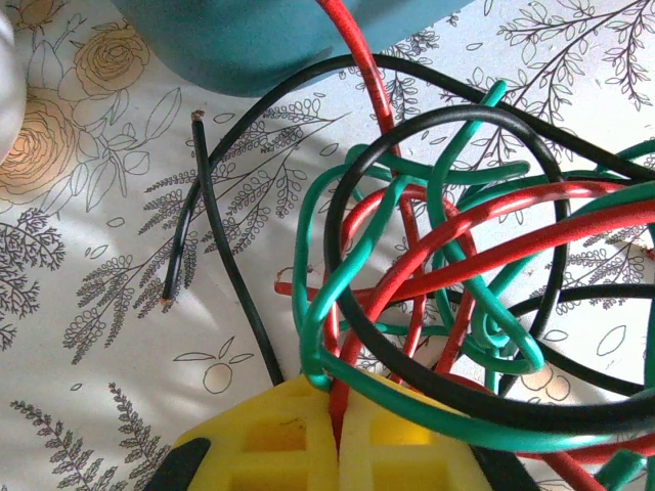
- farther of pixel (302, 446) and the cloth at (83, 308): cloth at (83, 308)
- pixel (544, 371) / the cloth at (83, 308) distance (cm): 13.3
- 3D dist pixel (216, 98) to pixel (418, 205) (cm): 7.5
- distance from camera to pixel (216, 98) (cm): 13.2
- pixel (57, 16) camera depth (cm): 14.4
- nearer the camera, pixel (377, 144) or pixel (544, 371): pixel (377, 144)
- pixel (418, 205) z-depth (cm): 12.0
